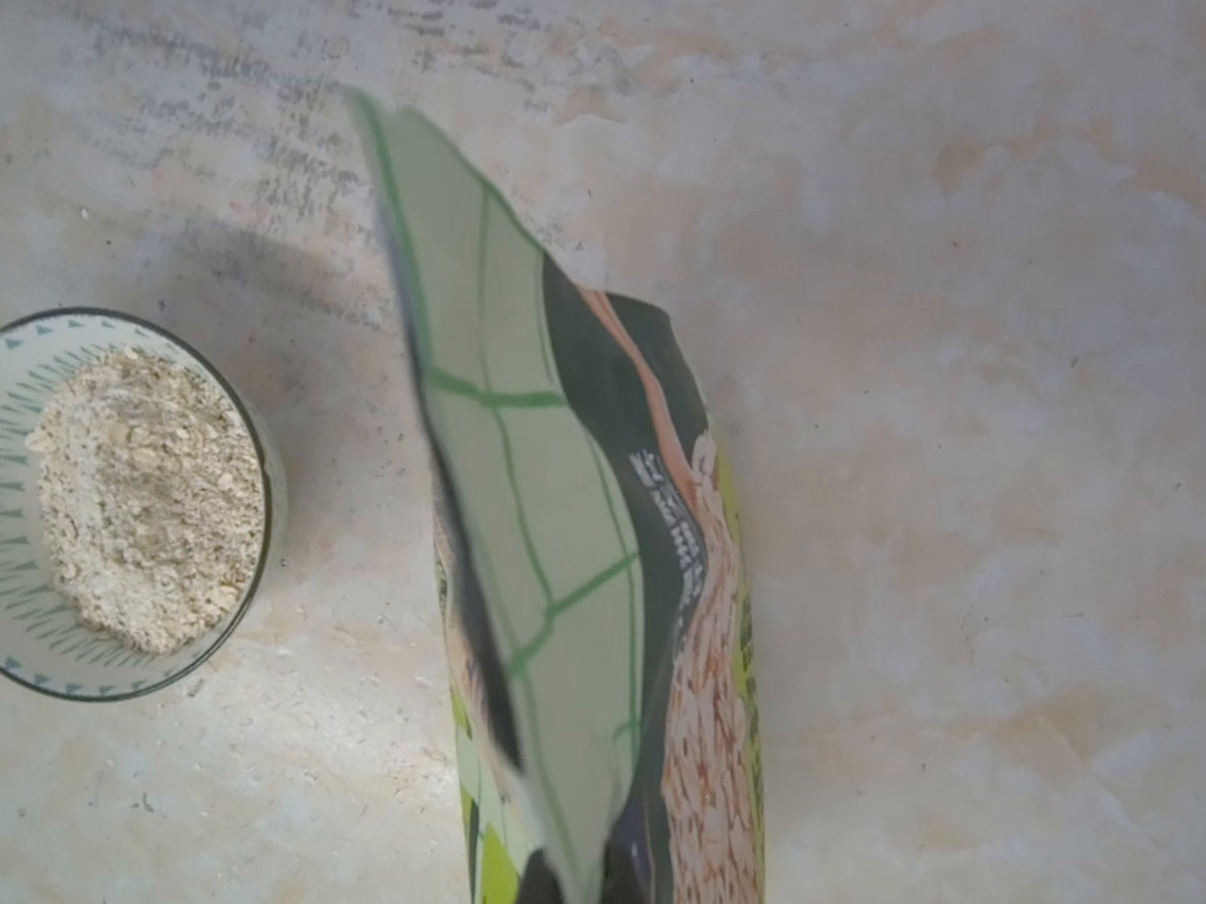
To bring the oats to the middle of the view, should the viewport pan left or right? left
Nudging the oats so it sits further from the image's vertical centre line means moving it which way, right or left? left
